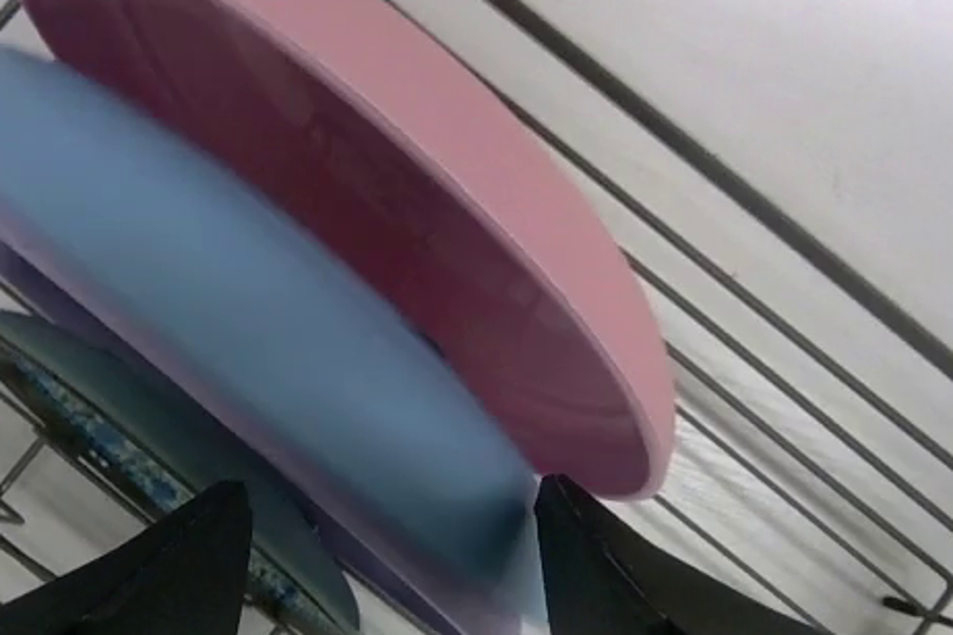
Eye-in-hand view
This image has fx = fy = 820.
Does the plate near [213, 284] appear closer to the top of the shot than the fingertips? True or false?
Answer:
true
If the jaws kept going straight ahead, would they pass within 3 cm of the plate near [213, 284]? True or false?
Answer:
false
